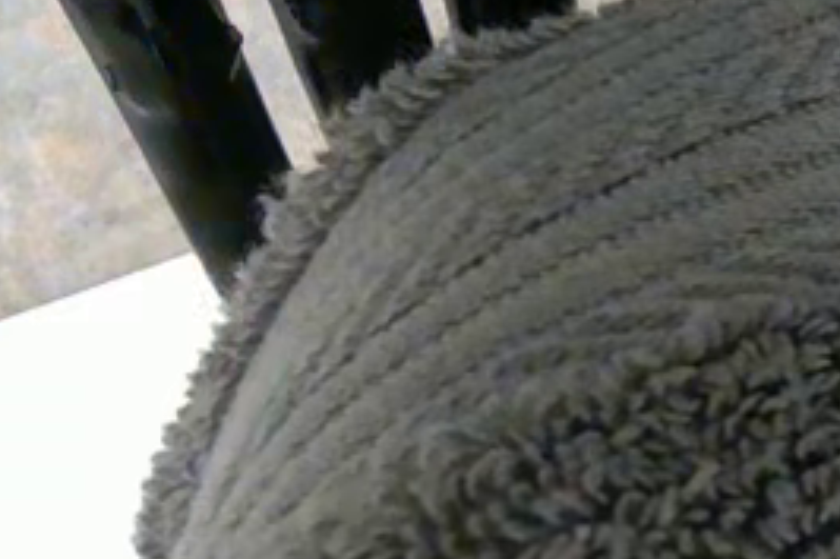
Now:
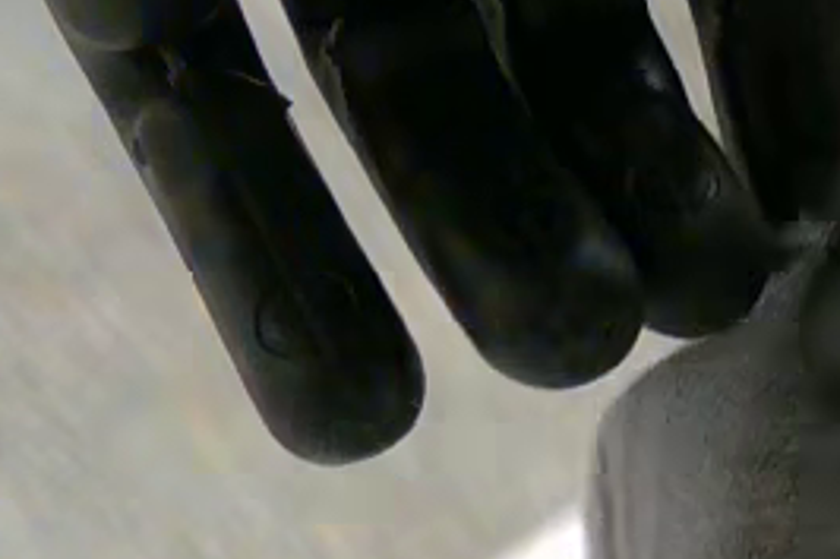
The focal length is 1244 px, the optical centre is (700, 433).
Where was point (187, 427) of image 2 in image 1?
out of view
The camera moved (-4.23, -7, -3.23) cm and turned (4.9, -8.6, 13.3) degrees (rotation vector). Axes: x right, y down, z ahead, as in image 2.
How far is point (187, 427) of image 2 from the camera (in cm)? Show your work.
Same point in image 1: out of view, so can't triangulate
Estimated depth ≈ 63.7 cm
